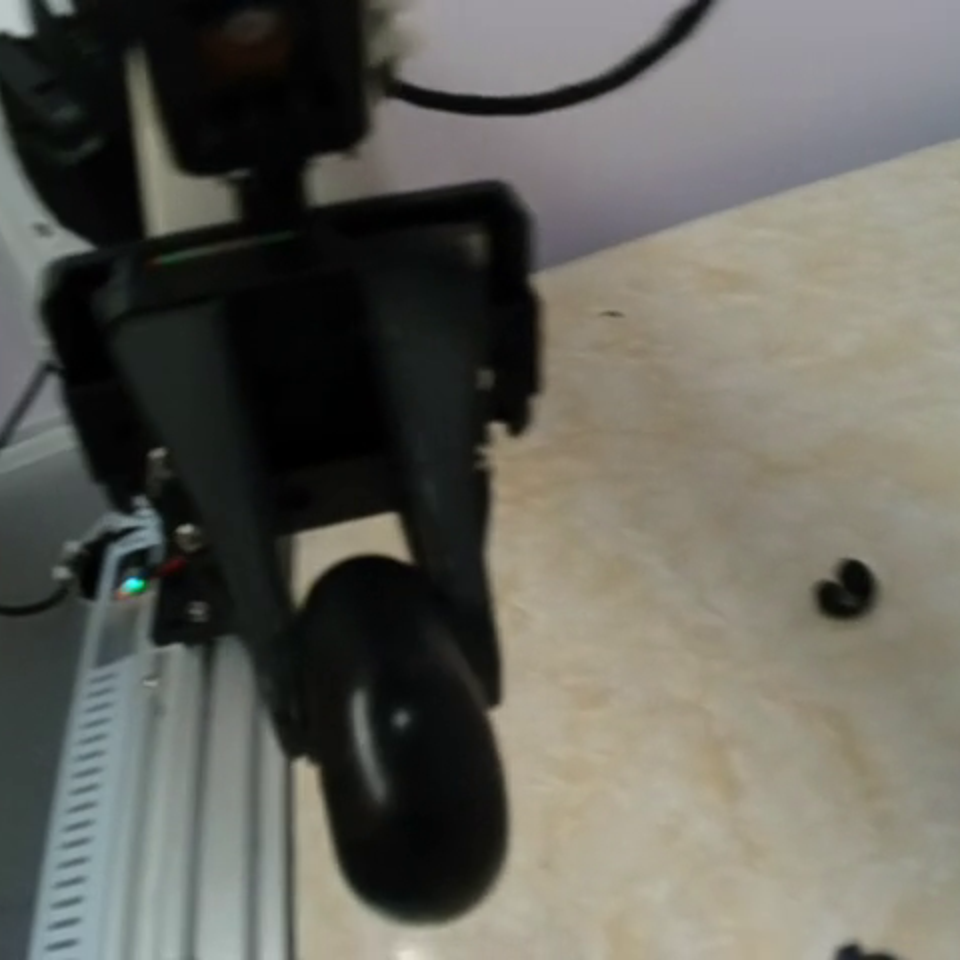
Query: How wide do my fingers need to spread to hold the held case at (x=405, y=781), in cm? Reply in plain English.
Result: A gripper closing on the held case at (x=405, y=781) needs an opening of about 2.3 centimetres.
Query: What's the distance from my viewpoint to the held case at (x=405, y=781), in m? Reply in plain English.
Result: From where the picture was taken, the held case at (x=405, y=781) is about 0.118 metres away.
